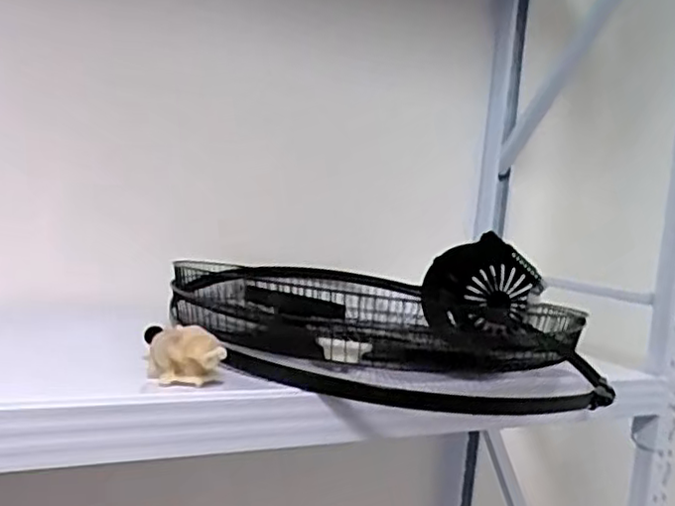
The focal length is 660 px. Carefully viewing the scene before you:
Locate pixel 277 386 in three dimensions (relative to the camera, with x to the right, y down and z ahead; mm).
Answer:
(-56, 125, 618)

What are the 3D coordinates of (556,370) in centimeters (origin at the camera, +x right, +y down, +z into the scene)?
(26.5, 14.2, 79.8)

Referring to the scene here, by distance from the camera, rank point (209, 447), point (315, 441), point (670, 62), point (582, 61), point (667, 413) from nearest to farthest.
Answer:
point (209, 447) → point (315, 441) → point (667, 413) → point (582, 61) → point (670, 62)

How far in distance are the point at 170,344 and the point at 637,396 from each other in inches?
23.67

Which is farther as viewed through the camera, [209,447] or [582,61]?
[582,61]

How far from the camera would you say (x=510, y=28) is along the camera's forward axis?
1.27 metres

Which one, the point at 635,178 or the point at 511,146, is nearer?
the point at 511,146

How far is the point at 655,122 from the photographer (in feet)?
4.61

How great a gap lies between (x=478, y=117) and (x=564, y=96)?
16.9cm

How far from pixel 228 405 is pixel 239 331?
0.16 metres

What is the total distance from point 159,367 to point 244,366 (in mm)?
81

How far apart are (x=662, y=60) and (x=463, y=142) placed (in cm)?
41.2

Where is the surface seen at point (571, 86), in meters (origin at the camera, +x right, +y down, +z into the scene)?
(0.440, -0.313, 1.240)

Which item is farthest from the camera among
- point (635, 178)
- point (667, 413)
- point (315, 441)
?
point (635, 178)

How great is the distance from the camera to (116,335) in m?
0.93

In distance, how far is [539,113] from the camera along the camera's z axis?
4.068 feet

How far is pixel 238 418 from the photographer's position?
58.4 centimetres

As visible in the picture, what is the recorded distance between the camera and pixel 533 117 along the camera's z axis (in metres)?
1.24

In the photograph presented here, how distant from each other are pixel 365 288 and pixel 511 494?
0.46 m

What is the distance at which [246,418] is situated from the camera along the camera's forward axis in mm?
589

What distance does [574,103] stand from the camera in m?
1.29

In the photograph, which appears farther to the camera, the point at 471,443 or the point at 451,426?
the point at 471,443

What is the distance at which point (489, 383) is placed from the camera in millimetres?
733
